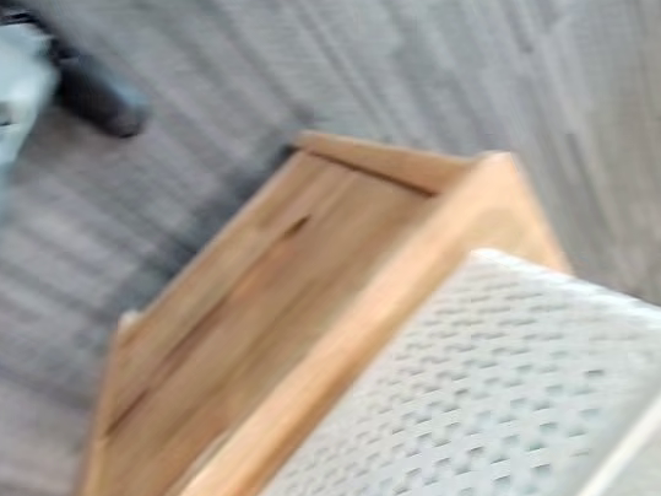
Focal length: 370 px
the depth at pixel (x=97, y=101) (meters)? 0.540 meters.
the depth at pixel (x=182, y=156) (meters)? 0.610 meters.
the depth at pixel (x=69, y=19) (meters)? 0.516 meters.
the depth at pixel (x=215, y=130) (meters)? 0.618 meters.
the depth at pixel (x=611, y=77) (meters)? 0.990 meters.
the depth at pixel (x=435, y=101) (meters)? 0.807 meters.
